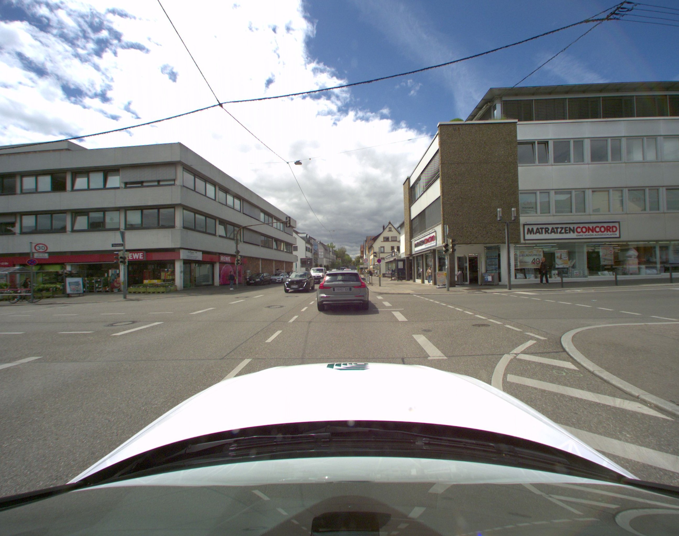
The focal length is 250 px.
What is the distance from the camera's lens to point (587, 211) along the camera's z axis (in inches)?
662

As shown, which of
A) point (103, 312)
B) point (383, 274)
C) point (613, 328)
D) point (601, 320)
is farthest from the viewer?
point (383, 274)

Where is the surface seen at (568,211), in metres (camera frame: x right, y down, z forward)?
(14.95, -3.60, 16.96)

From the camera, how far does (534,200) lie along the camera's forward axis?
17.0 m

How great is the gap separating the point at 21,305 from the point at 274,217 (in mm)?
30920

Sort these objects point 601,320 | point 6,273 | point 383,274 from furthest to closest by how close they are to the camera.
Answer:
point 383,274
point 6,273
point 601,320

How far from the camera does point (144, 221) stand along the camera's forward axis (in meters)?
24.0

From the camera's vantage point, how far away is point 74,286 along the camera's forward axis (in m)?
18.9

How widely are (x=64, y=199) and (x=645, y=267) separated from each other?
45.2 m

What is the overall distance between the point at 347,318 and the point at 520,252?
15.5 metres

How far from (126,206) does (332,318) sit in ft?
78.2

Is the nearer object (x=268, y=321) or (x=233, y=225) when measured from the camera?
(x=268, y=321)

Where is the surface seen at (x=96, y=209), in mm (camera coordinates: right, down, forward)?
(-21682, -4938, 22258)

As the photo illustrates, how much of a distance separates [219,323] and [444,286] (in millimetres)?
14129

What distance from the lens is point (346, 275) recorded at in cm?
1012

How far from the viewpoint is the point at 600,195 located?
55.3 feet

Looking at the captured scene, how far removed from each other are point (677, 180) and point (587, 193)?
581cm

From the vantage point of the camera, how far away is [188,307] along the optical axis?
1103cm

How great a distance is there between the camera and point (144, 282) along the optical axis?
2399 centimetres

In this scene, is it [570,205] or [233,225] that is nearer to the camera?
[570,205]

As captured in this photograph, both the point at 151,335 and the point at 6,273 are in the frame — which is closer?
the point at 151,335

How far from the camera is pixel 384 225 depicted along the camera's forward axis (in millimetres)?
73832

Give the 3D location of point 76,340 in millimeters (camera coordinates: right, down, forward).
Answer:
(-6123, 1666, 5808)
